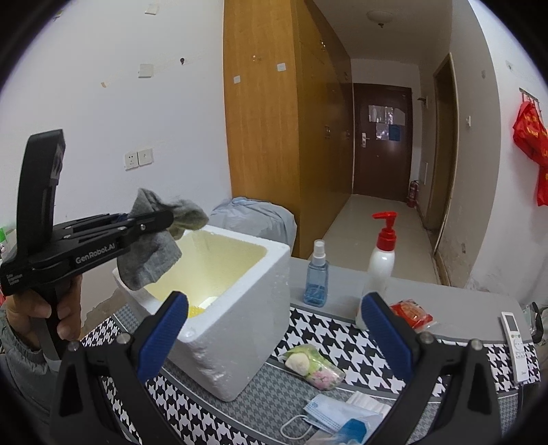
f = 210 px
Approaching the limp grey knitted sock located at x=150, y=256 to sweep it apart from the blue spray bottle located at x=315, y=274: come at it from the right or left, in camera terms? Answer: Right
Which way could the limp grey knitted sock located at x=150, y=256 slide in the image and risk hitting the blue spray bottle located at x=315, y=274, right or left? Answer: Right
